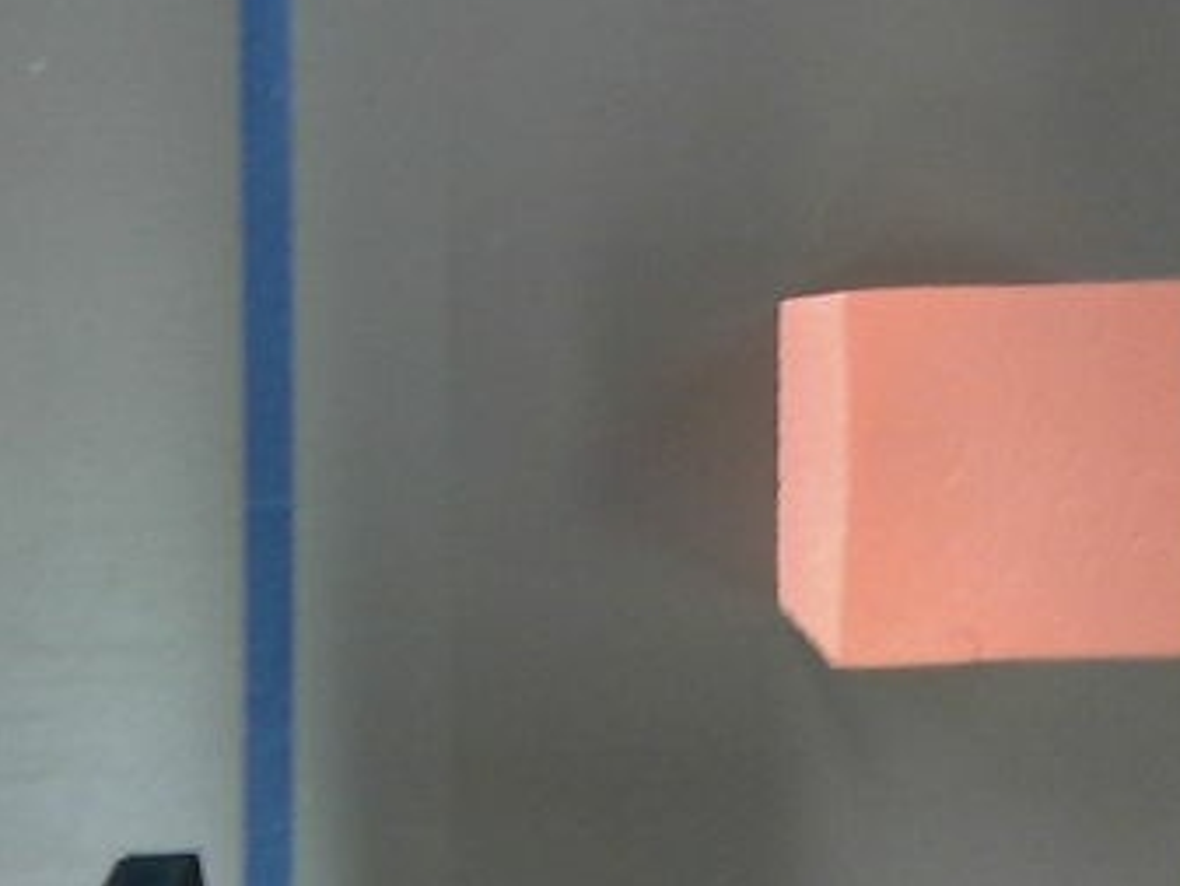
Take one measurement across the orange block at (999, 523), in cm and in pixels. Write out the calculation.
True span: about 5.9 cm
Edges: (993, 289), (1003, 657)
Apparent span = sqrt((1003 - 993)^2 + (657 - 289)^2) = 368 px
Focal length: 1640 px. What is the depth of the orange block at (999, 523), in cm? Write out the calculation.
Depth = focal length * true span / apparent span = 1640 * 5.9 / 368 = 26.3 cm
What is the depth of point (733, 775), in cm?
32.8
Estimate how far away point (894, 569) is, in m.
0.263
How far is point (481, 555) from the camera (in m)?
0.322
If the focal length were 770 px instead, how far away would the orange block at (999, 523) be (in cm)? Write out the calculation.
Depth = focal length * true span / apparent span = 770 * 5.9 / 368 = 12.3 cm
